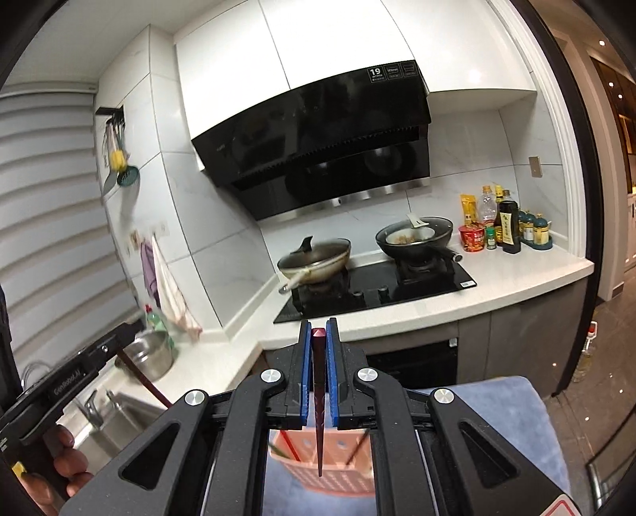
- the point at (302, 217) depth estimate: 125.0 centimetres.
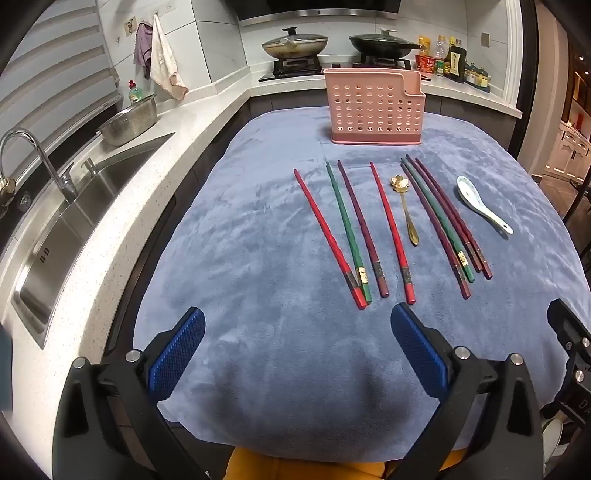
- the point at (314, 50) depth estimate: 75.5 centimetres.
